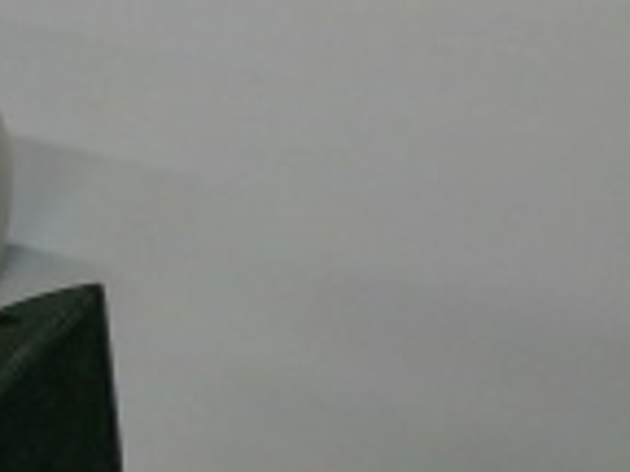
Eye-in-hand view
From where the picture was taken, pixel (177, 85) is about 23.7 cm away.
From where the picture was taken, pixel (487, 111) is about 22.8 cm away.
From where the picture was taken, pixel (479, 255) is about 19.4 cm away.
From where the picture was taken, pixel (317, 85) is about 23.6 cm away.
From where the picture was taken, pixel (334, 72) is about 24.0 cm away.
